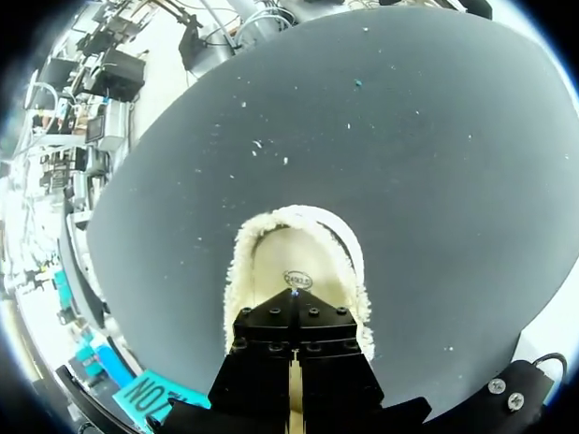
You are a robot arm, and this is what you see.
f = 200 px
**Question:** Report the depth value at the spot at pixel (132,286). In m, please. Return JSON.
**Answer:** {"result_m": 0.22}

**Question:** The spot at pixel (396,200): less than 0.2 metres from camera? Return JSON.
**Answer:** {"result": true}

